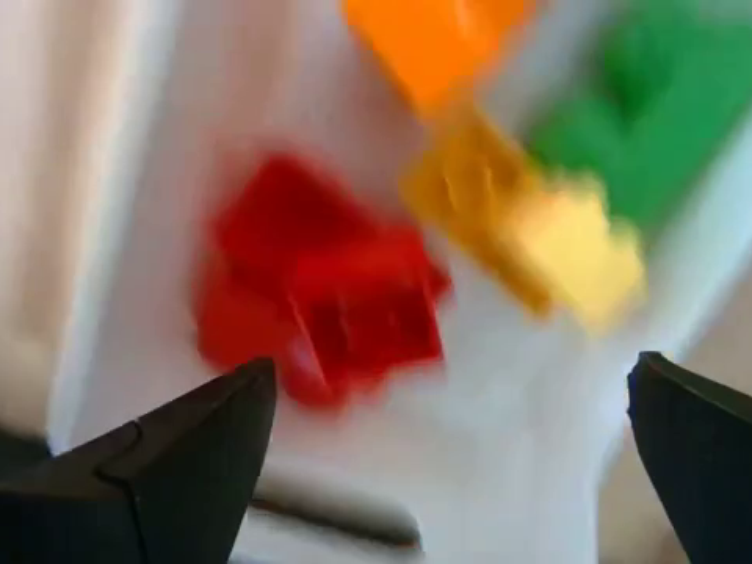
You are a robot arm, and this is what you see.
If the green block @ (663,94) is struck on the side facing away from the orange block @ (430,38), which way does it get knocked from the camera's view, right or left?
left

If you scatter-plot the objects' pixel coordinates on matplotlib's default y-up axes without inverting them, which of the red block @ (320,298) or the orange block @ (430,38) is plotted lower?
the orange block

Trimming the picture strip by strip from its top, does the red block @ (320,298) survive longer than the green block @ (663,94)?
yes

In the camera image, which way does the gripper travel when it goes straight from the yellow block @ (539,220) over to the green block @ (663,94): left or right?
right

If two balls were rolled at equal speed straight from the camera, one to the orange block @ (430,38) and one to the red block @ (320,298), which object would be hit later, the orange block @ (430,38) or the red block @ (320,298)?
the red block

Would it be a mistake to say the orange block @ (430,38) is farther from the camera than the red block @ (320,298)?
yes

